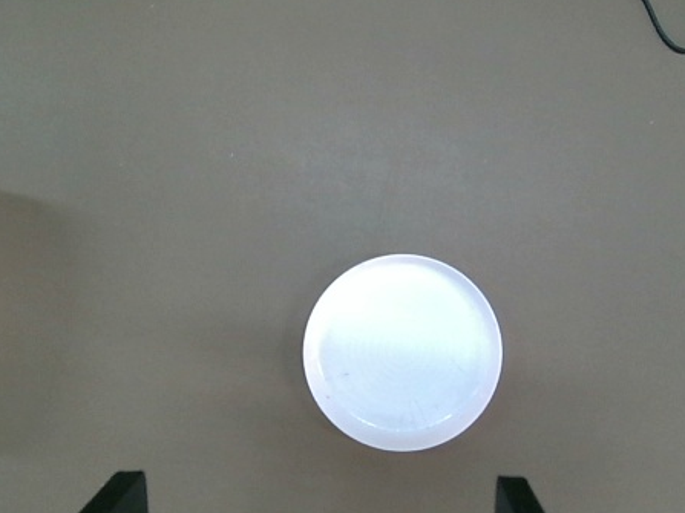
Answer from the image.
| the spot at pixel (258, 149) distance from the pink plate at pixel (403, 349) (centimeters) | 23.6 |
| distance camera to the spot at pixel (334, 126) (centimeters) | 56.8 |
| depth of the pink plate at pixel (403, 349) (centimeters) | 55.9 |
